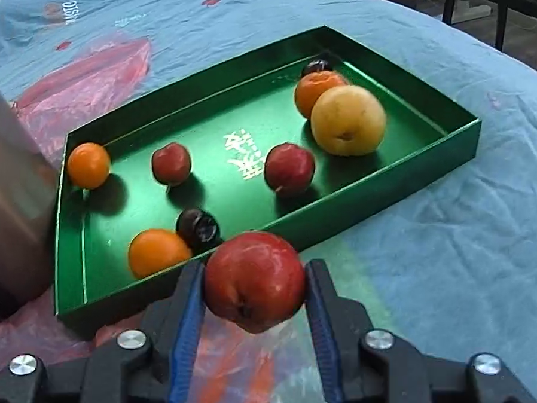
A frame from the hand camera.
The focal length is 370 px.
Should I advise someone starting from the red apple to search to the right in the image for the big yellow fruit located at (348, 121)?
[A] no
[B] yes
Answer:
B
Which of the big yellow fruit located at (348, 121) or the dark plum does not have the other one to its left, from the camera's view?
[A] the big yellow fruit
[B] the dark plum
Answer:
B
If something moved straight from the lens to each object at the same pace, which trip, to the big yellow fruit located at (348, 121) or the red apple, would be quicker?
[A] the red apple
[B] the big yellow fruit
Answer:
A
